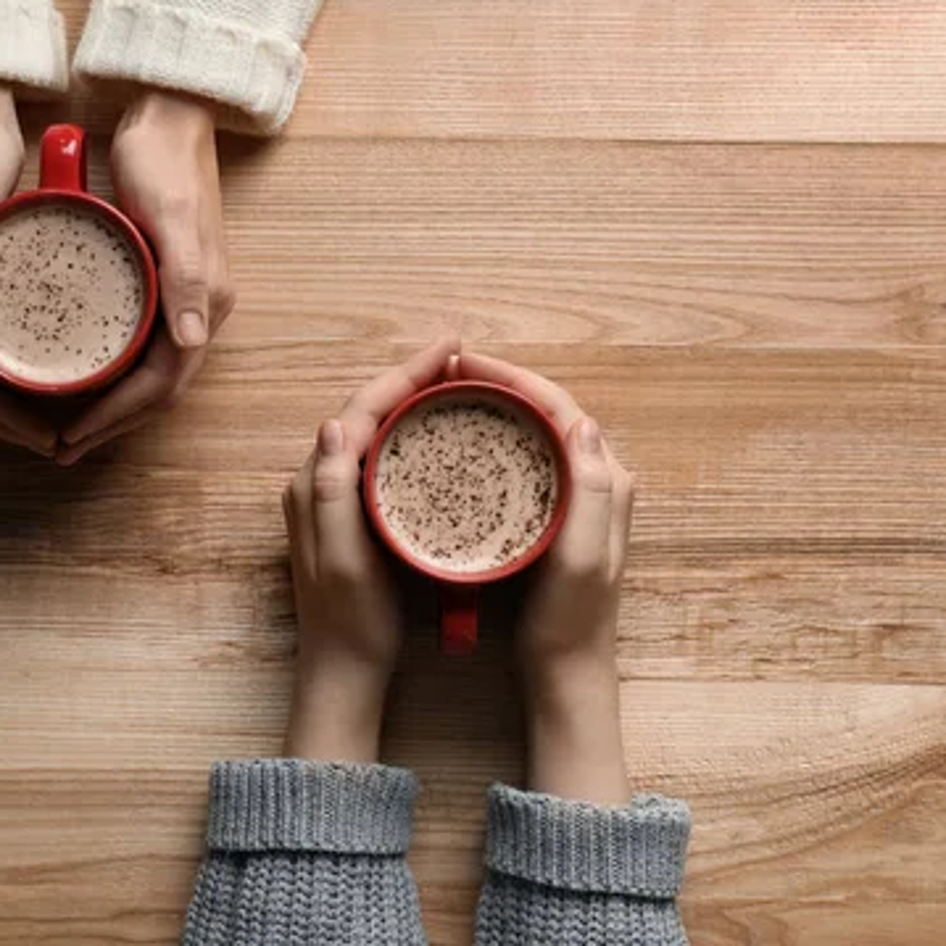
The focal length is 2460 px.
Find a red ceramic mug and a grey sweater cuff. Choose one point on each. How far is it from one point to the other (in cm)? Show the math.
Red ceramic mug: pixel (467, 581), depth ≈ 101.5 cm
Grey sweater cuff: pixel (309, 807), depth ≈ 108.4 cm
Difference in the image plane ≈ 12.2 cm
Depth difference = 108.4 - 101.5 = 6.9 cm
Straight-line distance = √(difference in the image plane² + depth difference²) = √(12.2² + 6.9²) = 14.0 cm
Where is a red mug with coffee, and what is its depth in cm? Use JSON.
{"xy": [467, 491], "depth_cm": 104.1}
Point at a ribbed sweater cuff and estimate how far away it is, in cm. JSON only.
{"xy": [193, 59], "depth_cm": 109.5}
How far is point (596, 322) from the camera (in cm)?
112.7
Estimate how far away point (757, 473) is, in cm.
112.4
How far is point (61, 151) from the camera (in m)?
1.025
